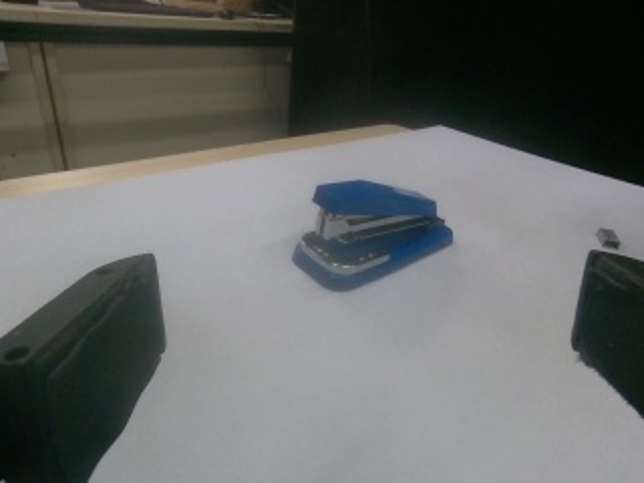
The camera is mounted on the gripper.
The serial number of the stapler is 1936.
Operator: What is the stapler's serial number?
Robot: 1936
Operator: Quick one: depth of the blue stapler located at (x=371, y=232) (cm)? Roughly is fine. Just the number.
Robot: 31
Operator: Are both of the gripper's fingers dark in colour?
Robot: Yes, both are dark.
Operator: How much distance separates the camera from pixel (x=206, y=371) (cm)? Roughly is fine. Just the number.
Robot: 22
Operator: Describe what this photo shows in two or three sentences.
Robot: A blue stapler sits on a white surface between two dark gripper fingers. A small grey object lies off to the right. Behind the surface there are pale panels on the left and a very dark area on the right.
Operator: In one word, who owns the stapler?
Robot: Unknown
